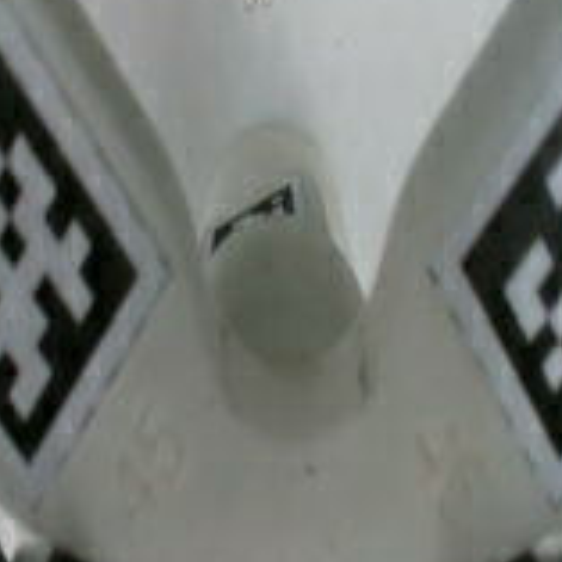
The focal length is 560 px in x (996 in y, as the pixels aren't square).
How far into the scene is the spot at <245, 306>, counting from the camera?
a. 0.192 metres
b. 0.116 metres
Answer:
b.
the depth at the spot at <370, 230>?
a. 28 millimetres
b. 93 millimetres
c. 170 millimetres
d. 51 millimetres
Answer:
c.
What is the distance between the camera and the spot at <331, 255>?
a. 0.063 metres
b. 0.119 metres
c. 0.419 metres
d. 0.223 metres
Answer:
b.
